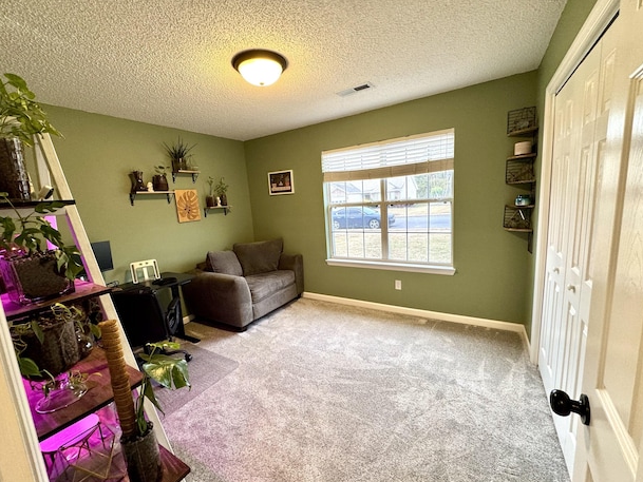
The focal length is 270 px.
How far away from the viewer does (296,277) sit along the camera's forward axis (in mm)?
3962

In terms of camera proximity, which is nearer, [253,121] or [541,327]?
[541,327]

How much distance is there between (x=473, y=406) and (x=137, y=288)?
2.88m

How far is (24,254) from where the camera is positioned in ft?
2.65

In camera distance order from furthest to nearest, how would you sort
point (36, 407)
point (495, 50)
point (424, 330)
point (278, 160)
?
point (278, 160)
point (424, 330)
point (495, 50)
point (36, 407)

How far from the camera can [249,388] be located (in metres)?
2.15

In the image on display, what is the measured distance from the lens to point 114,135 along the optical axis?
9.39 feet

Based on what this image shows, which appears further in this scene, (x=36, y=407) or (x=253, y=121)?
(x=253, y=121)

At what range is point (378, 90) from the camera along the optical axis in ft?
8.64

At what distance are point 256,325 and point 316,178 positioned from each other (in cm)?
207

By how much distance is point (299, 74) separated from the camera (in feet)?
7.25

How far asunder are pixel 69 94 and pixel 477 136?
3.67 meters

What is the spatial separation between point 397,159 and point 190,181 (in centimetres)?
265

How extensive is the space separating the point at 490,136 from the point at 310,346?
2689mm

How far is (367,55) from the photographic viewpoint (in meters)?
1.98

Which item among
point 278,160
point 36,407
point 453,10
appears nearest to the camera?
point 36,407

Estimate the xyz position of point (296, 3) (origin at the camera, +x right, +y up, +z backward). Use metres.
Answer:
(-0.13, 1.24, -1.44)

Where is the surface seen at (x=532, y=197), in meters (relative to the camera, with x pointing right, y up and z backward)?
(1.81, 0.37, -2.38)

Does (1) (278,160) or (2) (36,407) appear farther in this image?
(1) (278,160)

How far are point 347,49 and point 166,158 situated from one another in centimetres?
255

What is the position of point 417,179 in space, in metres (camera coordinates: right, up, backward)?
(1.10, 0.70, -3.17)

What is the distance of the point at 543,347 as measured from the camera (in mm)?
2030

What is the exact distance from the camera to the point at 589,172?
4.12 ft
